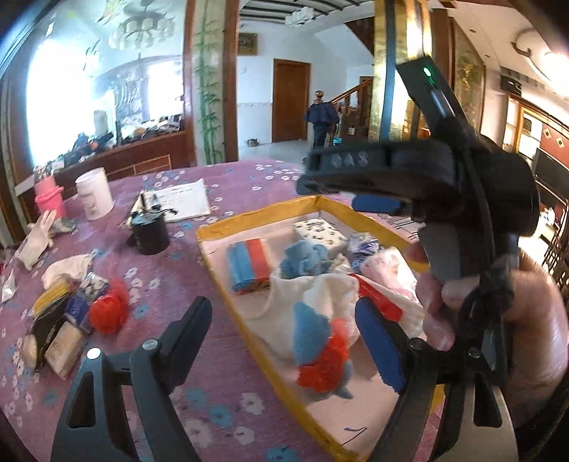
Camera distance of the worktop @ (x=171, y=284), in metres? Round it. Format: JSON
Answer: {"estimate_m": 0.25}
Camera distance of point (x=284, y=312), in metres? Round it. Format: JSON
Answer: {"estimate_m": 0.21}
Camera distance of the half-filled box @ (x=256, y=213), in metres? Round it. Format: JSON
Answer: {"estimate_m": 0.33}
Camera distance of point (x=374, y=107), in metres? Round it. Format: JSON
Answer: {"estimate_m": 1.77}
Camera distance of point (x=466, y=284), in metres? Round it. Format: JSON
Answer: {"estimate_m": 0.08}
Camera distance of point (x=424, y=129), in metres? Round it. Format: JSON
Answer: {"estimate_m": 1.69}
